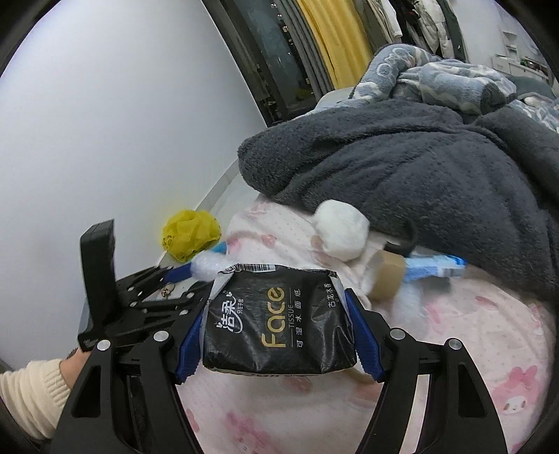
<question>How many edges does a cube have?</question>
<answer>A cube has twelve edges.</answer>
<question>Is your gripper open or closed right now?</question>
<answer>Your gripper is partly open, with its jaws kept apart by something between them.</answer>
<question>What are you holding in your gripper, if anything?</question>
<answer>A black packet of face tissues</answer>
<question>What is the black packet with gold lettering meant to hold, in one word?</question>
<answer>Tissues</answer>
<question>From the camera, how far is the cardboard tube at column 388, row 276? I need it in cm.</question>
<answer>14.8 cm</answer>
